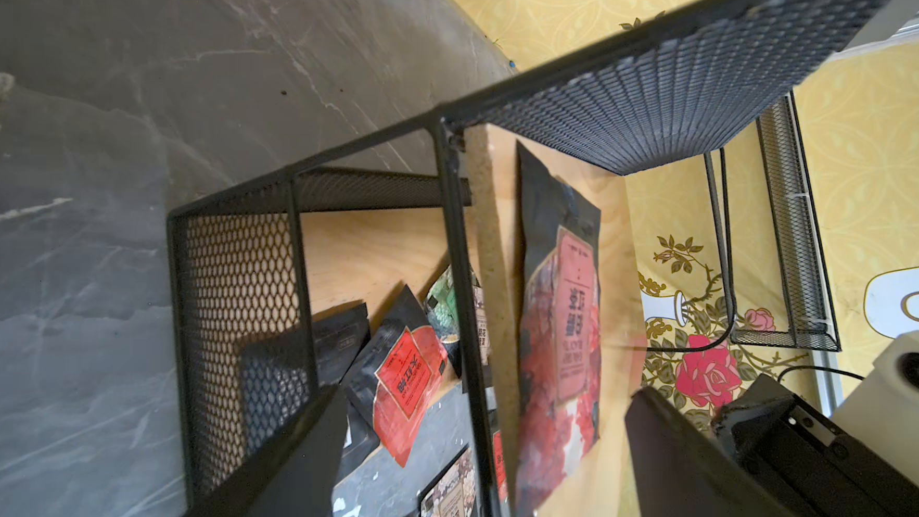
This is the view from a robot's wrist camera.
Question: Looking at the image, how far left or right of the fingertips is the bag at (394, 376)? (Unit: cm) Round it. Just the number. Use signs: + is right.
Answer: -6

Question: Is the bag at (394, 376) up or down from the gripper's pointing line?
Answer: down

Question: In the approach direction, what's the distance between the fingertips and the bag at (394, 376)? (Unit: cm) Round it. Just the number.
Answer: 11

